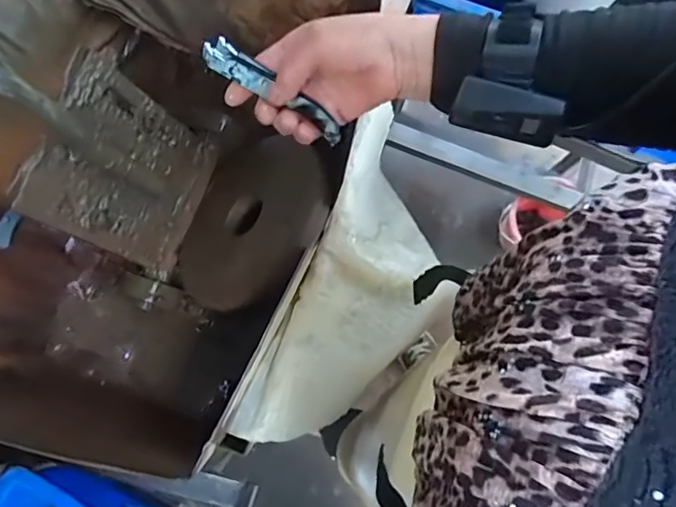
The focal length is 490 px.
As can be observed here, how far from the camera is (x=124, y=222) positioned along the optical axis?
0.476 m

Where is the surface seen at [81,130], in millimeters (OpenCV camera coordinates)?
(-201, -96, 383)

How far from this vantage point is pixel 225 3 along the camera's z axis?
507mm

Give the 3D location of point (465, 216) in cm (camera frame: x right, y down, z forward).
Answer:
(33.0, -9.5, 127.0)

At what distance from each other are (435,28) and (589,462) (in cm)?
28.6

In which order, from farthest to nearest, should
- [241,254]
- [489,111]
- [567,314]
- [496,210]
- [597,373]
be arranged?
[496,210]
[241,254]
[489,111]
[567,314]
[597,373]

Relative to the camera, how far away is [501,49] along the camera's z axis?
33.3cm

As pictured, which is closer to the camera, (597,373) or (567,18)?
(597,373)

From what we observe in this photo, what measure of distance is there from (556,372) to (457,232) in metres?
1.121

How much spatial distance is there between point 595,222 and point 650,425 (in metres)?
0.089

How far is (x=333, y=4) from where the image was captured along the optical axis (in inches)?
18.08

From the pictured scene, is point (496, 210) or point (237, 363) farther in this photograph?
point (496, 210)

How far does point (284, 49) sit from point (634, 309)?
0.303 metres

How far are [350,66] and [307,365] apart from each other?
0.942ft

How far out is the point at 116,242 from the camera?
47.2 cm

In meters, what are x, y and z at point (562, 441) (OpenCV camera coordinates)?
(0.084, 0.071, 0.186)

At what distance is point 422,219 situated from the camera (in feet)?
4.248

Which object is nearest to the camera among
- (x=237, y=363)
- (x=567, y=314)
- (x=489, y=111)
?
(x=567, y=314)

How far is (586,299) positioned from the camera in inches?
8.10

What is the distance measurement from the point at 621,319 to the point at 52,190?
16.60 inches

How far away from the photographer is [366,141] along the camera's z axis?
628 millimetres

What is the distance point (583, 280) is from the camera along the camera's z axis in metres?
0.213

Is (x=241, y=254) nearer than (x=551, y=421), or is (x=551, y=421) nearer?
(x=551, y=421)
